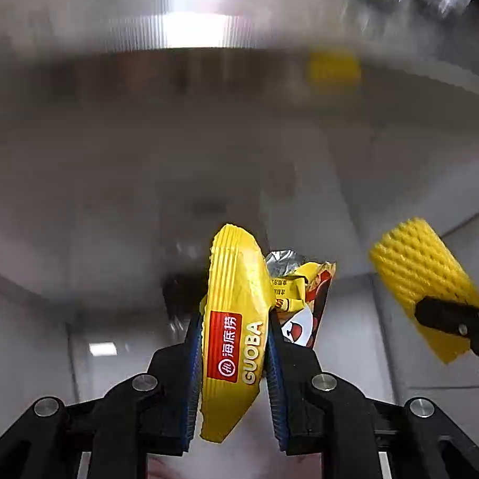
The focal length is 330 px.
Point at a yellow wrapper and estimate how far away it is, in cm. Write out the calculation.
Pixel: (239, 301)
Edges: (203, 331), (266, 338)
Size in the image = √((266 - 203)² + (338 - 331)²) = 63 px
Actual size ≈ 2.1 cm
Distance = focal length × actual size / size in the image = 330 × 2.1 / 63 = 11.0 cm
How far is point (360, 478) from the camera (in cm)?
4.7
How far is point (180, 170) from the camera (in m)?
0.245
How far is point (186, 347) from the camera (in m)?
0.095
